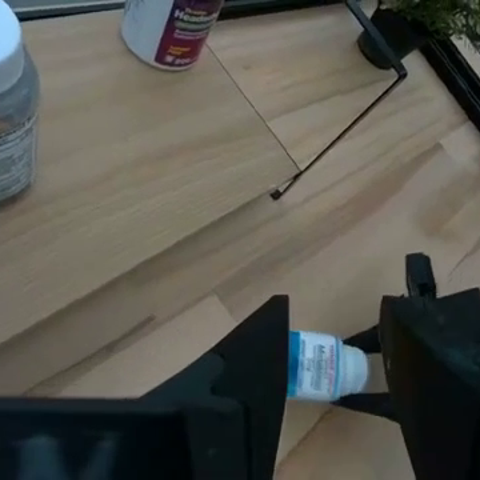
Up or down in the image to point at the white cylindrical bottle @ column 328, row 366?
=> down
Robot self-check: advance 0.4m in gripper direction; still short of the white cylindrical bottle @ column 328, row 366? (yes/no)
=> no
